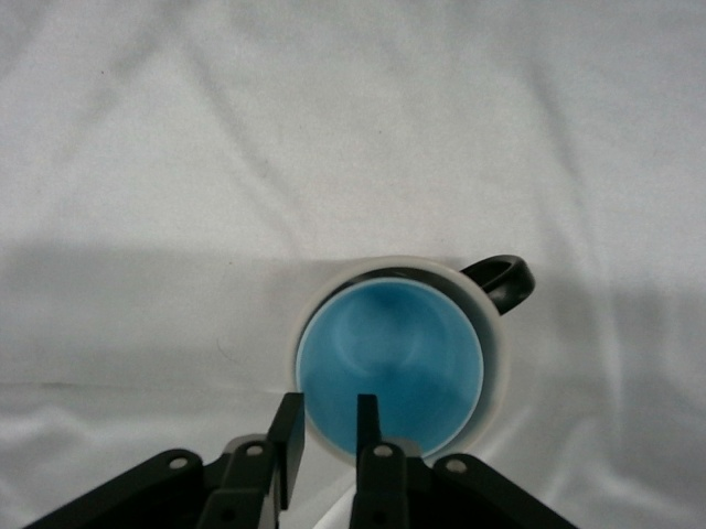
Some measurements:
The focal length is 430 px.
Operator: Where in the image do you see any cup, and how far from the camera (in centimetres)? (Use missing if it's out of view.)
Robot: <388, 369>, 23 cm
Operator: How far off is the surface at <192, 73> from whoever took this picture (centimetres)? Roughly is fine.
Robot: 24 cm.
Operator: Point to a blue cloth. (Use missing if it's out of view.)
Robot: missing
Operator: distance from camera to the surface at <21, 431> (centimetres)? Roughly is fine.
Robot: 26 cm.
